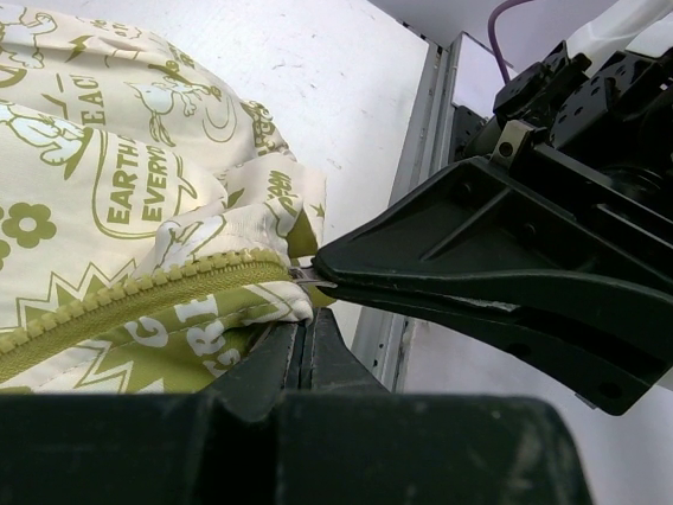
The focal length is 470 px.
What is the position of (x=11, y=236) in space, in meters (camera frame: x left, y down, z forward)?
(0.118, -0.006, 0.166)

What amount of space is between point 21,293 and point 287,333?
109mm

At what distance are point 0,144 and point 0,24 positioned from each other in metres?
0.12

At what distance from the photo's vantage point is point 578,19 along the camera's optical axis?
63.8 cm

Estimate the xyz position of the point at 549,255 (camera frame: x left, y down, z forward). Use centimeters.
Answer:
(-7.8, 0.1, 17.1)

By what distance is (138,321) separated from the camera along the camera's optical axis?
13.3 cm

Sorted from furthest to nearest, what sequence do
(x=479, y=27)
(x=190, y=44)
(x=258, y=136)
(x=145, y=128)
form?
(x=479, y=27) > (x=190, y=44) > (x=258, y=136) > (x=145, y=128)

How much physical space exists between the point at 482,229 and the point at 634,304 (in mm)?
56

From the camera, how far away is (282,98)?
16.34 inches

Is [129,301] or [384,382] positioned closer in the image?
[129,301]

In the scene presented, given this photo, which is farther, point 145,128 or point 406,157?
point 406,157

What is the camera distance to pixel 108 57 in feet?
0.87

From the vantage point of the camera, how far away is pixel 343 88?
1.543 ft

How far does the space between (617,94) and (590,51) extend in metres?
0.12

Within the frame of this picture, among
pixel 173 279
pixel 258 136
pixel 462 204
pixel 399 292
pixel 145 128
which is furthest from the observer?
pixel 258 136

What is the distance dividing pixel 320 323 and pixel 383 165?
328 mm

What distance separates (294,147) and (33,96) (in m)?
0.20

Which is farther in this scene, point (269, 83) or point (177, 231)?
point (269, 83)

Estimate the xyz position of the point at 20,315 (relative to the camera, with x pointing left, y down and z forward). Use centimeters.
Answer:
(11.1, 2.2, 16.0)

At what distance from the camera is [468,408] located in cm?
3.4

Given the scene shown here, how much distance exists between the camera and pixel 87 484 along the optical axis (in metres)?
0.03

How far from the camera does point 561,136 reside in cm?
27.3

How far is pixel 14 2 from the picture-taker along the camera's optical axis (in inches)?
12.83
